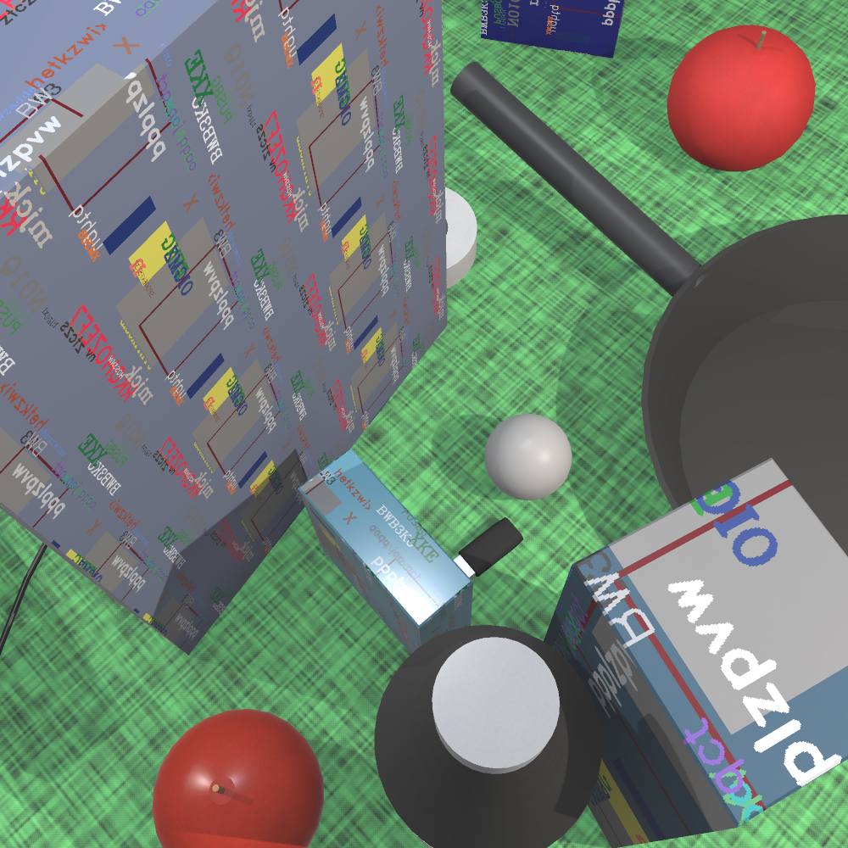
**Question:** hey which is further back, the bottle seen at <488, 734> or the ball seen at <527, 456>
**Answer:** the ball

**Question:** What's the z-distance of point <192, 236> from the camera in mm?
**Answer:** 269 mm

**Question:** Checking: how far is the box seen at <387, 553> from the ball seen at <527, 456> in mm?
**Answer:** 97 mm

